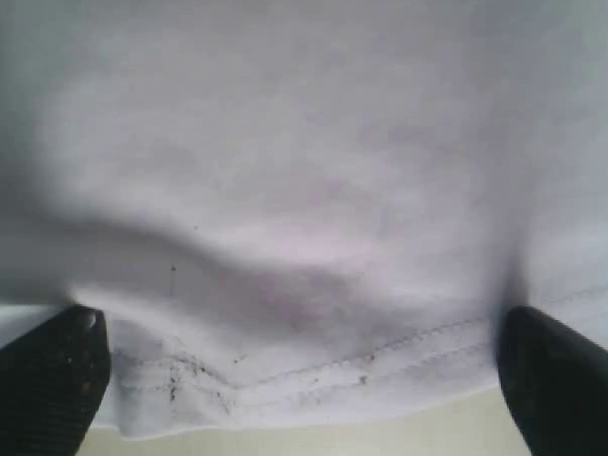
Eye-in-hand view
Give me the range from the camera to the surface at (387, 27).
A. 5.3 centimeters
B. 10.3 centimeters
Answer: B
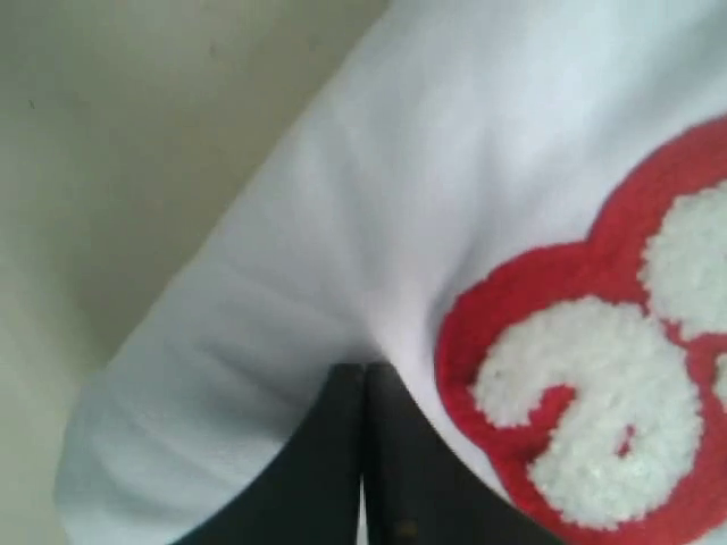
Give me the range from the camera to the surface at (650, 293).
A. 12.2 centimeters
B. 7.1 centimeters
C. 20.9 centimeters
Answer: A
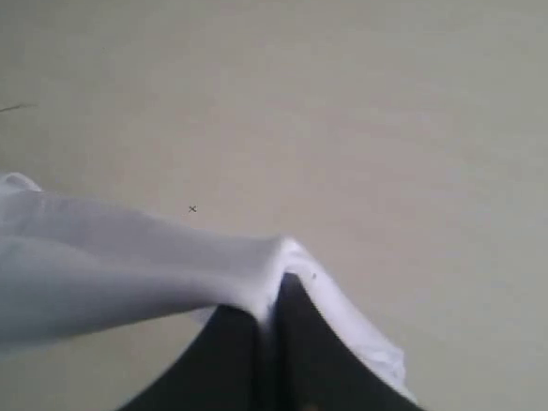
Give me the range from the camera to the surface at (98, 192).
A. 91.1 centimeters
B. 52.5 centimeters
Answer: B
